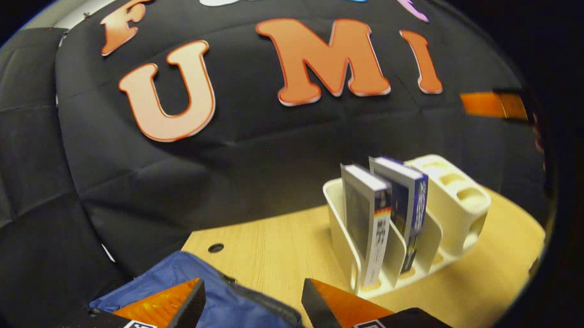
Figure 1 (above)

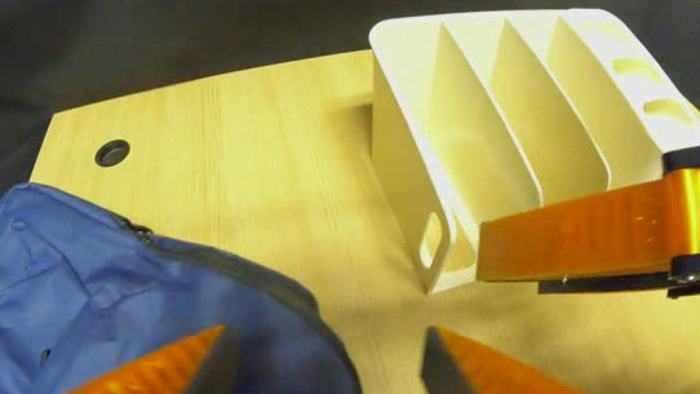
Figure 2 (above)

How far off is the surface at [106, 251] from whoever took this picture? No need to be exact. 33 centimeters
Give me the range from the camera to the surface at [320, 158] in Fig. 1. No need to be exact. 67 centimeters
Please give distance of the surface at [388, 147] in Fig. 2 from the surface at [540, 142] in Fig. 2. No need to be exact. 19 centimeters
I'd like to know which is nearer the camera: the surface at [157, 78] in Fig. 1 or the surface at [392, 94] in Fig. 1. The surface at [157, 78] in Fig. 1
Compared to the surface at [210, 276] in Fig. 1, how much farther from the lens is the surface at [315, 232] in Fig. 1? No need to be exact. 27 centimeters
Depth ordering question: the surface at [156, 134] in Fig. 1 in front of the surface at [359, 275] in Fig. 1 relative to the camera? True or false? False
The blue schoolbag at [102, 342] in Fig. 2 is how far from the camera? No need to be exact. 26 centimeters
